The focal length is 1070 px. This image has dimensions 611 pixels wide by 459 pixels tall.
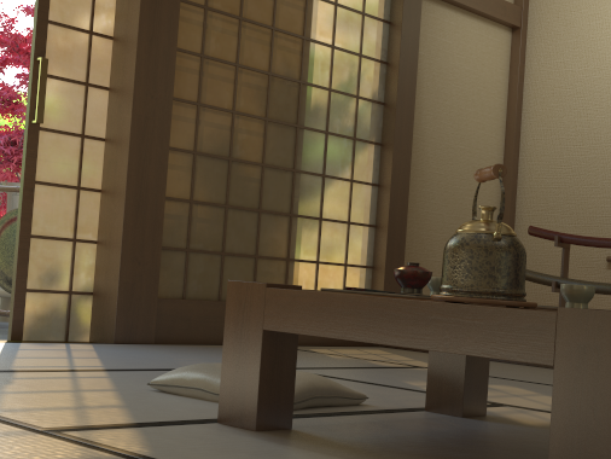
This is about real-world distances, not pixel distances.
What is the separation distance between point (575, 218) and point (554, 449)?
548 cm

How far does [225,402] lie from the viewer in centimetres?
259

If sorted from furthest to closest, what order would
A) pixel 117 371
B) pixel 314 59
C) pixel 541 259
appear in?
1. pixel 541 259
2. pixel 314 59
3. pixel 117 371

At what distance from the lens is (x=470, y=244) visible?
2260mm

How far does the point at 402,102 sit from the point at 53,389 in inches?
159

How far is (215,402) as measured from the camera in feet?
9.88

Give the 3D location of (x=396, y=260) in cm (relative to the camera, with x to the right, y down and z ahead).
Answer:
(55, 19, 660)

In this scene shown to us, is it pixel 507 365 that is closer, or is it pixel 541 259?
pixel 507 365

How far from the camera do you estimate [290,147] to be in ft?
19.7

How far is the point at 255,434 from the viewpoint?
8.13 feet

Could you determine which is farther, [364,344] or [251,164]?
[364,344]

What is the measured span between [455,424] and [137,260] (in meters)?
2.42

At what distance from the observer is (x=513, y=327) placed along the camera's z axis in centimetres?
210

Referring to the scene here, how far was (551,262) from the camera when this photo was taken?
741 cm

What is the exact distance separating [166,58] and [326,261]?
1690mm

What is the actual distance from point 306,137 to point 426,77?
1.21 meters

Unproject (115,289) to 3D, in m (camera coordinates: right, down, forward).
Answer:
(-0.89, 0.28, 4.98)

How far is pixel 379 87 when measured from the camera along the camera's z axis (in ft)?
21.6

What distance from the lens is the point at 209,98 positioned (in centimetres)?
552

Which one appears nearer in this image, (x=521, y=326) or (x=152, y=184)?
(x=521, y=326)

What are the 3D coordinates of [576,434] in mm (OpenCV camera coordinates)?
(487, 371, 2002)

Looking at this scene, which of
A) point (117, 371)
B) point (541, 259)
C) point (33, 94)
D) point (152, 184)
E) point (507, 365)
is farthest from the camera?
point (541, 259)

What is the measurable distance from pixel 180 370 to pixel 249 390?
0.70 meters
